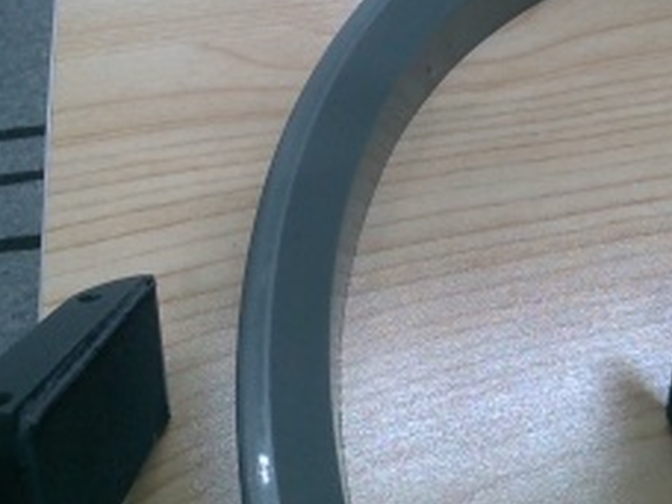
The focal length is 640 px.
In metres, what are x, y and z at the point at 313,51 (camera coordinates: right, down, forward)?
(-0.005, -0.044, 0.144)

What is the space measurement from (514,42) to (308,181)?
6.9 cm

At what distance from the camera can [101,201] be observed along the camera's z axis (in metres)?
0.125

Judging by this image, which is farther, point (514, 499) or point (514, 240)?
point (514, 240)

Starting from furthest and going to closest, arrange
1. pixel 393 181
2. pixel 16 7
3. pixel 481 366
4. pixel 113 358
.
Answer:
1. pixel 16 7
2. pixel 393 181
3. pixel 481 366
4. pixel 113 358

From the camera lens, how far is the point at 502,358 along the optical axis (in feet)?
0.349

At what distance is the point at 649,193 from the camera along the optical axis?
12.2 cm

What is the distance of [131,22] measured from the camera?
0.496ft

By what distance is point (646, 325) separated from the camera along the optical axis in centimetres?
10.8

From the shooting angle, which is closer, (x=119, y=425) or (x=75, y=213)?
(x=119, y=425)

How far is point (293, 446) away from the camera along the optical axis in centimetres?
8.4

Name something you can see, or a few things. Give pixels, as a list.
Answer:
- grey plastic ring (290, 381)

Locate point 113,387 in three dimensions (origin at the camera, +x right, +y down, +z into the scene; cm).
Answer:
(-2.7, 1.7, 7.8)

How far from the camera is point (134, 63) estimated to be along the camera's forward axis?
5.67 inches

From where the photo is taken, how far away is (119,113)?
13.7cm

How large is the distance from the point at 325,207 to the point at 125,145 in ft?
0.171

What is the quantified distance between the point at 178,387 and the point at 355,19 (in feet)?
0.241
